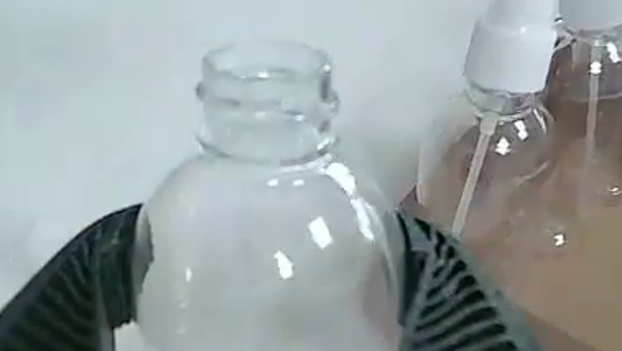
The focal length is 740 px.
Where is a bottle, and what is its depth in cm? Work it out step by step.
Pixel: (272, 248)
Opposite edges: (142, 283), (399, 283)
Apparent size = 399 − 142 = 257 px
True size ≈ 4.1 cm
Distance from the camera = focal length × true size / apparent size = 740 × 4.1 / 257 = 11.8 cm
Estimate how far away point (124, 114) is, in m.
0.390
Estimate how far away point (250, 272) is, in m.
0.116
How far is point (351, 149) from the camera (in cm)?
36.5
